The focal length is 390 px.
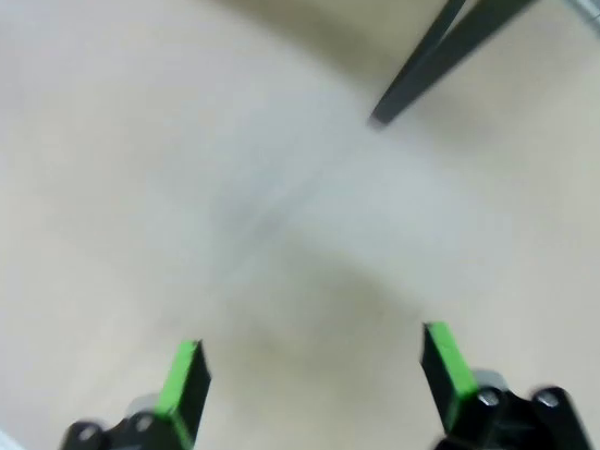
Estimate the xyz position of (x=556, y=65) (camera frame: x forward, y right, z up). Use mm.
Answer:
(256, 212, 131)

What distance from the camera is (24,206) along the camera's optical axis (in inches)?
9.15

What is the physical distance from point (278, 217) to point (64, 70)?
0.624ft

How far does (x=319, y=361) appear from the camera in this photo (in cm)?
24.5

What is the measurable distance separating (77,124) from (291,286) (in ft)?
0.598

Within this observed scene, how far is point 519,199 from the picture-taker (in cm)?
25.2

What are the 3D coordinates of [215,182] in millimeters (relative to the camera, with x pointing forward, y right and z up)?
(241, -53, 26)

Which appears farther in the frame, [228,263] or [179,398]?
[228,263]

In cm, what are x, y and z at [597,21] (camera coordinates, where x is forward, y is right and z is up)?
(26.0, 28.4, 19.4)

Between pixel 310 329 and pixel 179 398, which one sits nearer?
pixel 179 398

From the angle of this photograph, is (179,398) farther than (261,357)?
No

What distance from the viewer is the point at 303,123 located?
9.60 inches

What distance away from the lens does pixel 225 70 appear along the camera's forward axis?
0.241 m

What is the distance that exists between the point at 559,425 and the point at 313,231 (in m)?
0.186

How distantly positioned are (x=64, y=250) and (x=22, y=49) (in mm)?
164

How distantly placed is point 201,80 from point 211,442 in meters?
0.248

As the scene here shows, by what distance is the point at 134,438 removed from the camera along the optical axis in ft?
0.262

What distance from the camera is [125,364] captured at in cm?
23.8

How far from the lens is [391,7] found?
0.249 m

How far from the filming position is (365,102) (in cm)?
24.6

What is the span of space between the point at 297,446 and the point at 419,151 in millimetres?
218
